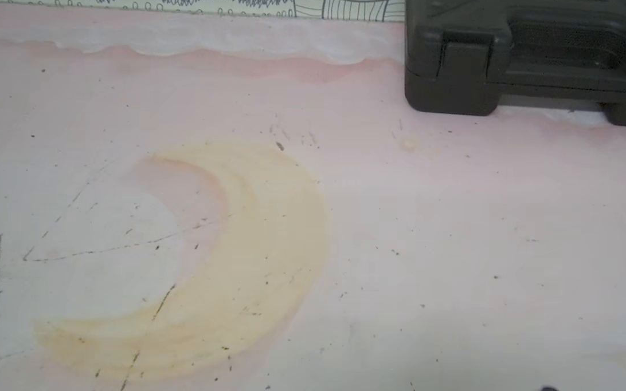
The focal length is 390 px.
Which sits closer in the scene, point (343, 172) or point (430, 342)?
point (430, 342)

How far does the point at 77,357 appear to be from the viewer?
194mm

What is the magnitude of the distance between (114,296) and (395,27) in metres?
0.330

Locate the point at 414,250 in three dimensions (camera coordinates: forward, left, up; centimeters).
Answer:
(21.0, -5.8, -2.9)

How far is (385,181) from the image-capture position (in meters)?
0.247

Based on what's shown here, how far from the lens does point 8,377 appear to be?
0.192 m

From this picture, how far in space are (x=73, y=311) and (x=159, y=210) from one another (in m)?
0.063

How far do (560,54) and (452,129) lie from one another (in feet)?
0.319

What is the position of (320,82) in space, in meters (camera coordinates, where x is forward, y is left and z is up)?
(0.329, -0.010, 0.089)

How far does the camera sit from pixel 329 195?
243mm

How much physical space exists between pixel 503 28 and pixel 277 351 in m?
0.229

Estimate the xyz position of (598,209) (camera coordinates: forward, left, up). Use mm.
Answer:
(214, -182, -8)

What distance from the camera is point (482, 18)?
249mm

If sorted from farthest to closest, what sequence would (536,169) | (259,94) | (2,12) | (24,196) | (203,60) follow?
(2,12)
(203,60)
(259,94)
(24,196)
(536,169)

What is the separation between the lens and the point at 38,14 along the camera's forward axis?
1.412 ft

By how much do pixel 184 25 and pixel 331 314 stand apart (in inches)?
12.81

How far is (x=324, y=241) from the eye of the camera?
0.221m

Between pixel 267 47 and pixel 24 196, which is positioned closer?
pixel 24 196

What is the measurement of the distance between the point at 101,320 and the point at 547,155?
28.0 cm

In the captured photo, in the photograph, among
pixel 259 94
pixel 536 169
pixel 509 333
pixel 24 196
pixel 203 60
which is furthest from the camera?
pixel 203 60

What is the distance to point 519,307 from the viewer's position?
0.590 feet

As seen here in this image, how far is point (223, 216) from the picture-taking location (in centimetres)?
24.0

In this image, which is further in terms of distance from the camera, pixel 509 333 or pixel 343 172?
pixel 343 172
